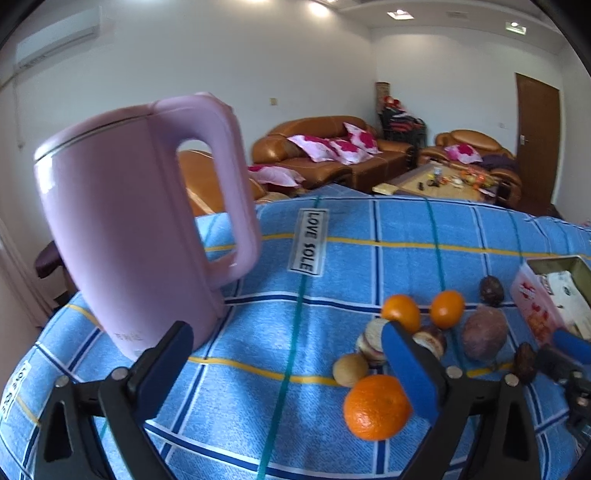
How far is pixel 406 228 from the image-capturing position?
26.9 centimetres

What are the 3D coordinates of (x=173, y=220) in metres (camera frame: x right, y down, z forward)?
(-0.091, -0.016, 0.161)

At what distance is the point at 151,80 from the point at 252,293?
7.104ft

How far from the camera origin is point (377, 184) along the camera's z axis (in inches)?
91.11

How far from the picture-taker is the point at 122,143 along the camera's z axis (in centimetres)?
11.0

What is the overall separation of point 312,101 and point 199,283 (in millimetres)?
3080

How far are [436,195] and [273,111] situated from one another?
1919 mm

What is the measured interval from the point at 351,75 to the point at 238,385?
158.78 inches

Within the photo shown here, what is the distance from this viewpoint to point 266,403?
144mm

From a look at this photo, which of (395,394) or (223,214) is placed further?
(223,214)

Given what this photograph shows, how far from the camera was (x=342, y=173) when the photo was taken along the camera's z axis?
1.94m

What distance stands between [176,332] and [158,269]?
87mm

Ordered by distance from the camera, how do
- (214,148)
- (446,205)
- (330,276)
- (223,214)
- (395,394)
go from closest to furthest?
(395,394)
(214,148)
(330,276)
(446,205)
(223,214)

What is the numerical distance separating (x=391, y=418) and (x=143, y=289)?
0.19 metres

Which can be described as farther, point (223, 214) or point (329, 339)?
point (223, 214)

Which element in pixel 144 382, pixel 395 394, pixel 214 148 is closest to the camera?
pixel 144 382

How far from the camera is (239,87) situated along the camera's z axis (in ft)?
6.49

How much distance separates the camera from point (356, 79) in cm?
308.1

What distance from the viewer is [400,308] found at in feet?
0.61

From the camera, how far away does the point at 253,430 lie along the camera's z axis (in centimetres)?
12.3

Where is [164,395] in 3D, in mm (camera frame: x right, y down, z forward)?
(-50, 59, 66)

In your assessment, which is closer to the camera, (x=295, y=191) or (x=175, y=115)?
(x=175, y=115)

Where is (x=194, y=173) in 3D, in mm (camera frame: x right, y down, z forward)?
(-430, -295, 927)
